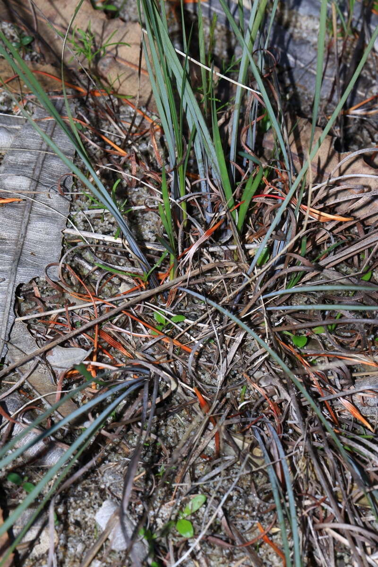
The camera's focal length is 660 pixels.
Q1. Could you tell me the width of the green grass blade at column 275, row 496?
A1. From the image, the width of the green grass blade at column 275, row 496 is estimated at 0.3 cm.

Q2. What's the end-to-end length of the orange pine needle at column 210, row 418?
A2. Taking its longest dimension, the orange pine needle at column 210, row 418 measures about 3.2 cm.

Q3. What's the orange pine needle at column 210, row 418's width?
A3. The orange pine needle at column 210, row 418 is roughly 0.2 cm across.

Q4. Let's figure out how wide the small green seedling at column 90, row 45 is.
A4. A gripper closing on the small green seedling at column 90, row 45 needs an opening of about 2.8 cm.

Q5. please estimate depth for the orange pine needle at column 210, row 418
A5. The range from the camera to the orange pine needle at column 210, row 418 is 30.5 cm.

